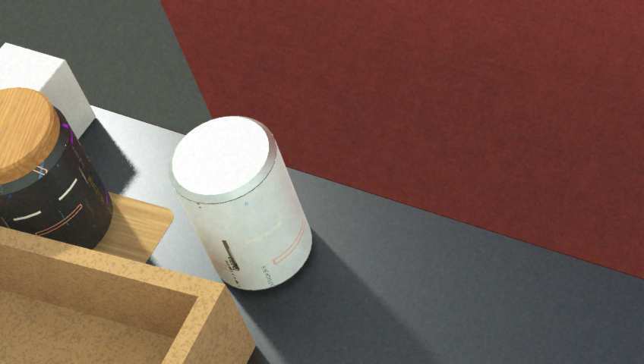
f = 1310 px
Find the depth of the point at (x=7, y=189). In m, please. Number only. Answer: 0.897
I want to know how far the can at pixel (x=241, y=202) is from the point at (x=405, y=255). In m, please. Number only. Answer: 0.135
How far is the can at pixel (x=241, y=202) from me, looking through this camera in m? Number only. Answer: 0.840
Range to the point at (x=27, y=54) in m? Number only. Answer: 1.026
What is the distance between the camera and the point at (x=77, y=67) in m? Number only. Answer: 2.342
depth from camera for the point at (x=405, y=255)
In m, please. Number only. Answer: 0.910
